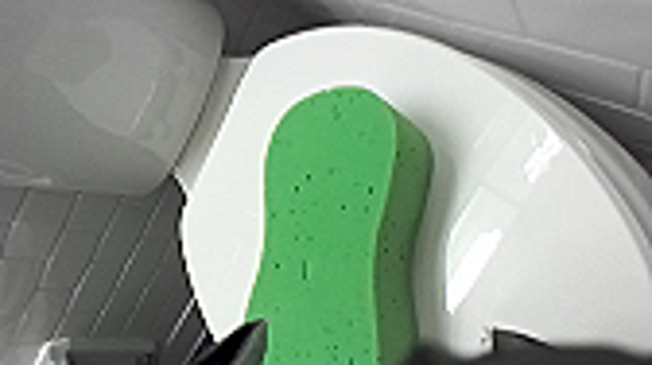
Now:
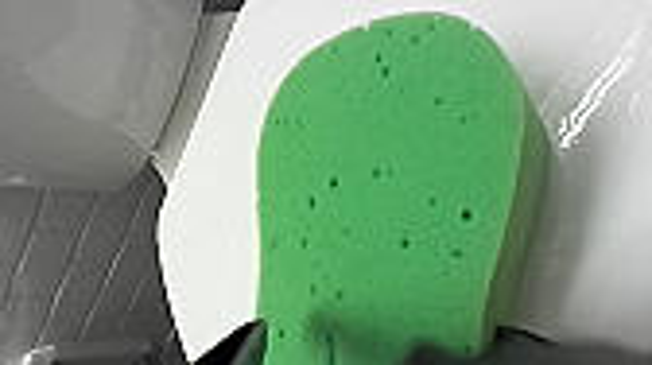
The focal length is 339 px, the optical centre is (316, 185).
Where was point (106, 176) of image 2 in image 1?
[136, 183]
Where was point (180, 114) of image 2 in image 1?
[199, 137]
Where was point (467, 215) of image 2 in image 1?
[371, 191]
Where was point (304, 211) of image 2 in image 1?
[292, 194]
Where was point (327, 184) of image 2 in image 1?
[305, 178]
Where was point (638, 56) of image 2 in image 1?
[476, 111]
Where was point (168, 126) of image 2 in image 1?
[187, 147]
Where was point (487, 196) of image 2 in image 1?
[379, 181]
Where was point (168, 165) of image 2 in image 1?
[188, 175]
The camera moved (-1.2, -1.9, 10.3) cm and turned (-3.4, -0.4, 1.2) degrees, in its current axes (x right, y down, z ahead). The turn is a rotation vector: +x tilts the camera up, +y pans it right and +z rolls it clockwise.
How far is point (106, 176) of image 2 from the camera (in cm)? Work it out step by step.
In image 1: (136, 183)
Lens distortion: small
With the camera's turn undone = (136, 183) rotated by (3.4, 0.4, -1.2) degrees = (138, 167)
Parallax in x = 138 - 106 = 32 px
Pixels from centre = 138 - 316 = -178 px
Depth = (focal length * move right - pixels from centre * move ahead) / parallax = (339 * (-1.2) - (-178) * 10.3) / 32 = (-406.8 - (-1833.4)) / 32 = 1426.6 / 32 = 44.6 cm
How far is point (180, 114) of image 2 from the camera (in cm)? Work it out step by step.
In image 1: (199, 137)
Lens distortion: small
With the camera's turn undone = (199, 137) rotated by (3.4, 0.4, -1.2) degrees = (199, 119)
Parallax in x = 199 - 180 = 19 px
Pixels from centre = 199 - 316 = -117 px
Depth = (focal length * move right - pixels from centre * move ahead) / parallax = (339 * (-1.2) - (-117) * 10.3) / 19 = (-406.8 - (-1205.1)) / 19 = 798.3 / 19 = 42.0 cm
